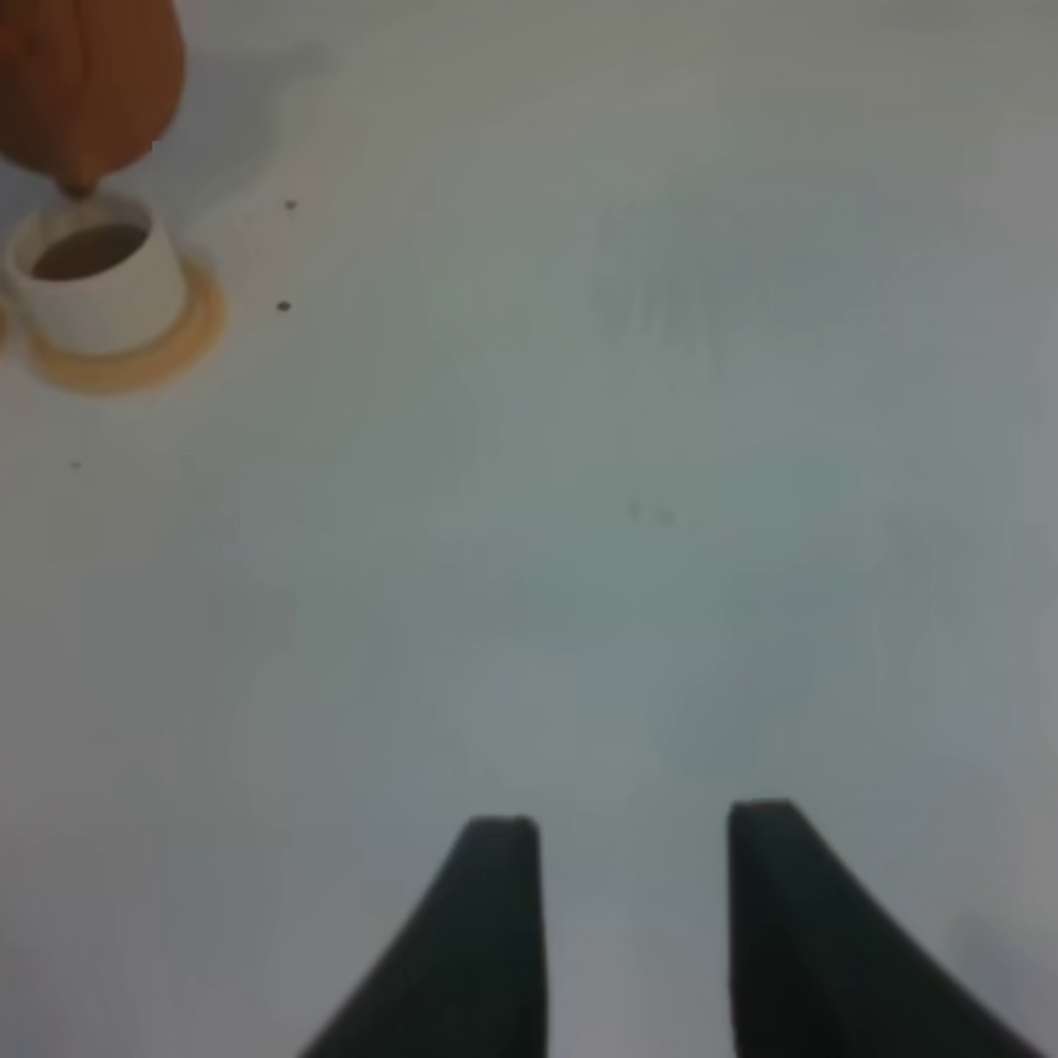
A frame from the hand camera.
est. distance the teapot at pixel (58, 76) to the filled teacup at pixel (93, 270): 74 mm
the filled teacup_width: 55 mm
